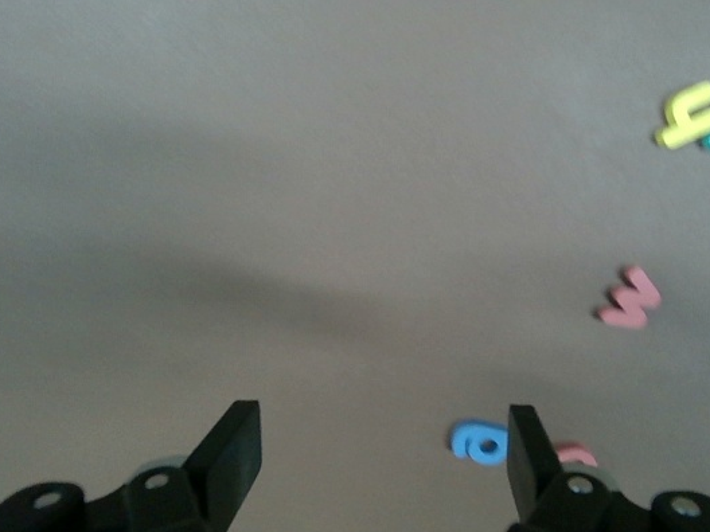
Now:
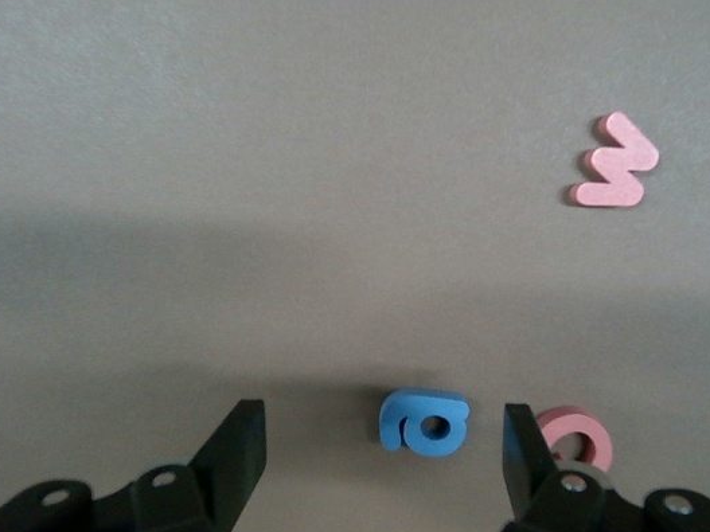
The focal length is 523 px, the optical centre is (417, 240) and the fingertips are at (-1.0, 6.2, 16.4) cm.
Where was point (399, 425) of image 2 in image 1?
[465, 442]
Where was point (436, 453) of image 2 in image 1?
[489, 463]
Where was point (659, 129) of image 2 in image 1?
[665, 283]
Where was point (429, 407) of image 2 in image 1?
[485, 434]
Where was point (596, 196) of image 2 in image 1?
[614, 317]
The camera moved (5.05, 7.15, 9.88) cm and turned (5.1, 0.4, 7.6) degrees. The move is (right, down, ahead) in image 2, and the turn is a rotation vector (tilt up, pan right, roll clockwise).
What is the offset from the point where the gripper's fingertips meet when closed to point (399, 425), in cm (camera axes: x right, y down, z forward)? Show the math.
Same point in image 1: (465, 442)
Lens distortion: small
Without the rotation = (465, 442) rotated by (-5.1, -0.4, -7.6) degrees = (494, 489)
Disparity in x = 494 - 399 = 95 px
Pixels from centre = 494 - 417 = 77 px
Depth = (focal length * move right - pixels from centre * move ahead) / disparity = (523 * 5.05 - 77 * 9.88) / 95 = (2641.15 - 760.76) / 95 = 1880.39 / 95 = 19.8 cm
Right of the camera = (x - centre x) * depth / focal length = (399 - 417) * 19.8 / 523 = -0.7 cm
Down from the camera = (y - centre y) * depth / focal length = (425 - 240) * 19.8 / 523 = 7.0 cm
From the fingertips = (right, down, depth) - fingertips = (-0.7, 7.0, 19.8) - (-1.0, 6.2, 16.4) = (0.3, 0.8, 3.4) cm
If I closed now, would that point be between the fingertips? no
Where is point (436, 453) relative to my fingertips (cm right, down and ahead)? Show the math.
Same point in image 1: (489, 463)
Lens distortion: small
Without the rotation = (489, 463) rotated by (-5.1, -0.4, -7.6) degrees = (521, 508)
Disparity in x = 521 - 436 = 85 px
Pixels from centre = 521 - 417 = 104 px
Depth = (focal length * move right - pixels from centre * move ahead) / disparity = (523 * 5.05 - 104 * 9.88) / 85 = (2641.15 - 1027.52) / 85 = 1613.63 / 85 = 19.0 cm
Right of the camera = (x - centre x) * depth / focal length = (436 - 417) * 19.0 / 523 = 0.7 cm
Down from the camera = (y - centre y) * depth / focal length = (453 - 240) * 19.0 / 523 = 7.7 cm
From the fingertips = (right, down, depth) - fingertips = (0.7, 7.7, 19.0) - (-1.0, 6.2, 16.4) = (1.7, 1.5, 2.6) cm
If I closed now, would that point be between the fingertips? no
